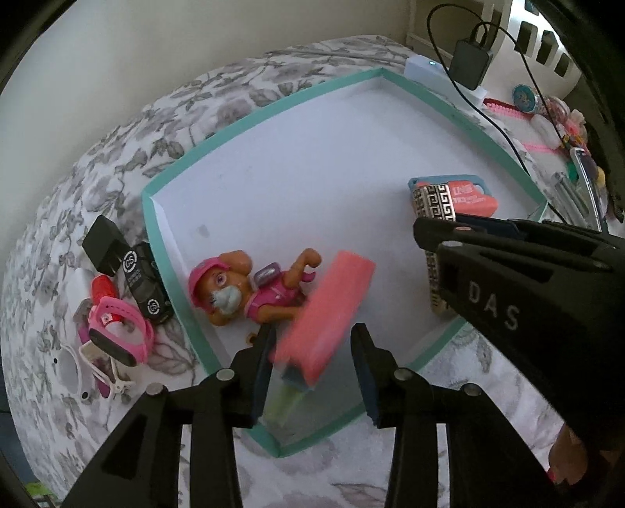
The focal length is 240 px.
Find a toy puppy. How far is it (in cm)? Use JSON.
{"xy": [220, 286], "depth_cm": 12.7}
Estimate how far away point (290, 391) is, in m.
0.115
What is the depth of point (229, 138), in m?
0.184
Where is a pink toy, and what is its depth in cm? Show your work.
Position in the image: (315, 334)
Edges: (306, 302), (347, 328)
Size in the image = √((347 − 306)² + (328 − 302)²) = 49 px
Real size ≈ 2.3 cm
Depth = focal length × real size / size in the image = 240 × 2.3 / 49 = 11.3 cm
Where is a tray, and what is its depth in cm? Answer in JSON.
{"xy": [317, 170], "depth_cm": 18.3}
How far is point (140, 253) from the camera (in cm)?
15.3
